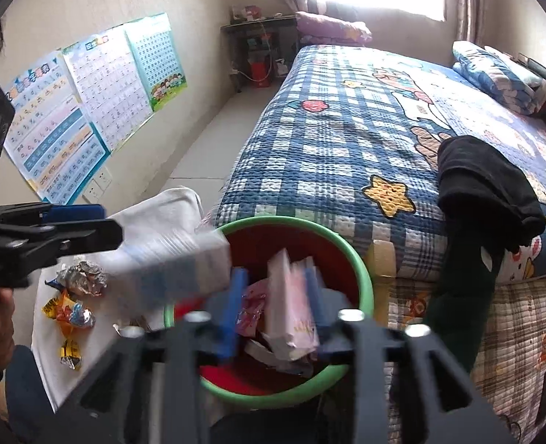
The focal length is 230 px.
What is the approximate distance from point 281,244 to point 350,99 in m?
0.544

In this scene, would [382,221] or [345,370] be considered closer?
[345,370]

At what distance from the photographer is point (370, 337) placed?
6.4 centimetres

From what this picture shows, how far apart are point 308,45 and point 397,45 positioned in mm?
1023

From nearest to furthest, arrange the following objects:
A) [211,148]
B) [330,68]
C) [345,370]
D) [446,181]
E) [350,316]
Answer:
[350,316] → [345,370] → [446,181] → [330,68] → [211,148]

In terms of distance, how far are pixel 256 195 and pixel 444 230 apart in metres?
0.335

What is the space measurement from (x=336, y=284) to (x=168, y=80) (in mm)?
1423

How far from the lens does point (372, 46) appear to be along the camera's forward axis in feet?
4.854

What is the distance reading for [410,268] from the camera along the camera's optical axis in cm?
31.5

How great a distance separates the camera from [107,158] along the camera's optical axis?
2.638 ft

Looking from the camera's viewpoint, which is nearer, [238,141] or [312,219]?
[312,219]

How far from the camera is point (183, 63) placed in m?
1.162

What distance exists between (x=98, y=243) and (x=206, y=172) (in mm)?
1201

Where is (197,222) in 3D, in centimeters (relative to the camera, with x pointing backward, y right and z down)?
(-43.7, -15.1, 0.1)

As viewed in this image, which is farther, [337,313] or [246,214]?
[246,214]

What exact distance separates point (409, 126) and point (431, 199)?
0.302m

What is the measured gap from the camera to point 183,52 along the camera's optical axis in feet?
3.674

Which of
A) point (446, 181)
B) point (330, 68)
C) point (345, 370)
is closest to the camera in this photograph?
point (345, 370)

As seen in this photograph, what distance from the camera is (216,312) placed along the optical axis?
84mm

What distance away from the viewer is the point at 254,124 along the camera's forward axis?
1505 millimetres

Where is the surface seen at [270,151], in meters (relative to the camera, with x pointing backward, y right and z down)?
(-0.438, -0.006, -0.141)

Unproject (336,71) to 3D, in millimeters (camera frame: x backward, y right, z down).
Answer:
(-795, 277, -651)

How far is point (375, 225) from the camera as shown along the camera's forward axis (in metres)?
0.323
